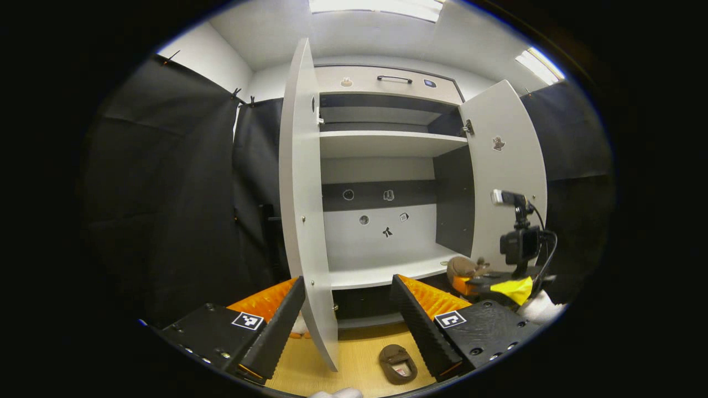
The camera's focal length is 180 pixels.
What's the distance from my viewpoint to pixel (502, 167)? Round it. ~32 cm
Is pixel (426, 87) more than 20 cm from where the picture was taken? Yes
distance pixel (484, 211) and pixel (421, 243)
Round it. ~36 cm
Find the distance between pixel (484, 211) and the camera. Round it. ~41 cm
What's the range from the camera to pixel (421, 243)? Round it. ~71 cm
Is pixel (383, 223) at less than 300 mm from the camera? No
